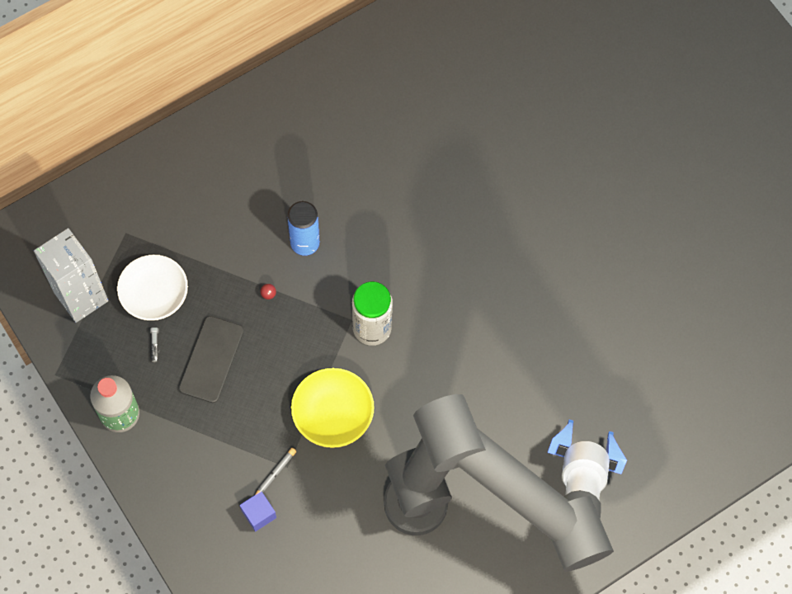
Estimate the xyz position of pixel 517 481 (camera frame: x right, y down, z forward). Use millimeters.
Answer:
(185, 281, 2601)

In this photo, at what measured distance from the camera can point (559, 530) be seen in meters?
2.63

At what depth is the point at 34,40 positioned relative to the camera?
281.7cm

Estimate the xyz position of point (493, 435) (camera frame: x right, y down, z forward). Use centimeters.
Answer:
(17.2, 24.3, 300.7)

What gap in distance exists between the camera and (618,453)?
2847mm

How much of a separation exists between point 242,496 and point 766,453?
92.1 cm

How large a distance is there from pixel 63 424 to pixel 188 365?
95.2 cm

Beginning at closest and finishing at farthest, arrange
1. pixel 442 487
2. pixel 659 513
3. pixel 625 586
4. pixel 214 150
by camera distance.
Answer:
pixel 442 487 → pixel 659 513 → pixel 214 150 → pixel 625 586

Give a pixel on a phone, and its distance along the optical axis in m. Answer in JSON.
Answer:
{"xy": [211, 359], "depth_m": 3.039}

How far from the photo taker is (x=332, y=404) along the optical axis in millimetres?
3017

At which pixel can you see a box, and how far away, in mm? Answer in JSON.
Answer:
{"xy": [71, 275], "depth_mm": 2892}

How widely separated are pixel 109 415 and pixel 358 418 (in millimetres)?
434

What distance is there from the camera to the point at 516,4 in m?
3.31

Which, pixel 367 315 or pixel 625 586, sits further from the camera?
pixel 625 586

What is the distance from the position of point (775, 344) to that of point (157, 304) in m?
1.11

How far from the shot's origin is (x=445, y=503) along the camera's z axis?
2.82m

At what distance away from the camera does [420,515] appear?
289.7 cm

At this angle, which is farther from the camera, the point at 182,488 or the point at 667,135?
the point at 667,135

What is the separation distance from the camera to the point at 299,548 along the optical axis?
115.38 inches
